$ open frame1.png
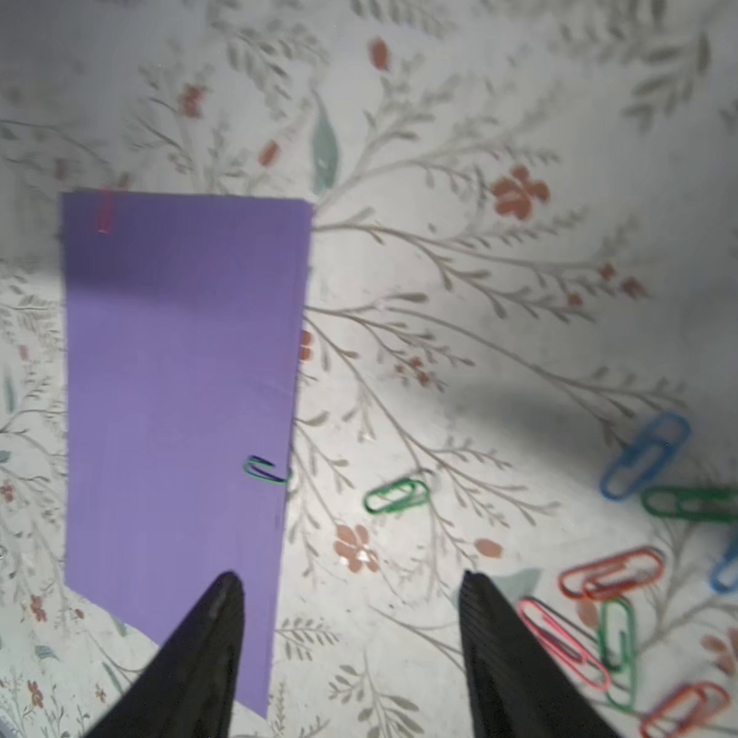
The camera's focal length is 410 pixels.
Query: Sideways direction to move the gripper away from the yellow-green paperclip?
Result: left
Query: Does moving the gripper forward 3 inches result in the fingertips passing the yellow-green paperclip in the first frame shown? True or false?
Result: true
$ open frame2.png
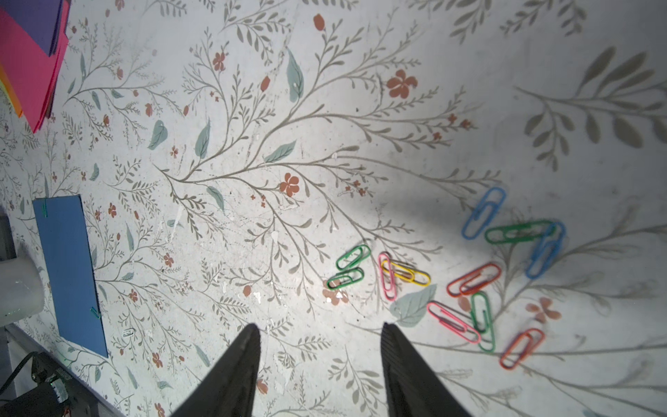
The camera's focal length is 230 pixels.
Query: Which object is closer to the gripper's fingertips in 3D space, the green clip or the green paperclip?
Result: the green clip
